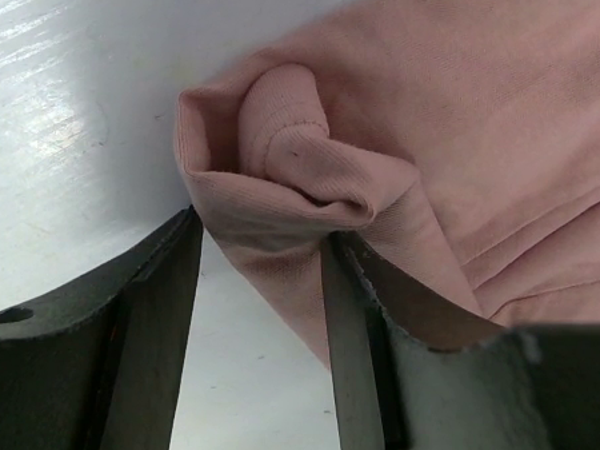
(1) Determine the axial distance between the fingertips and the pink cloth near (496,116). No need to be exact.
Solution: Close to 3 cm.
(2) How much left-right adjustment before the fingers are lined up with the pink cloth? No need to be exact.
Solution: Close to 7 cm to the right.
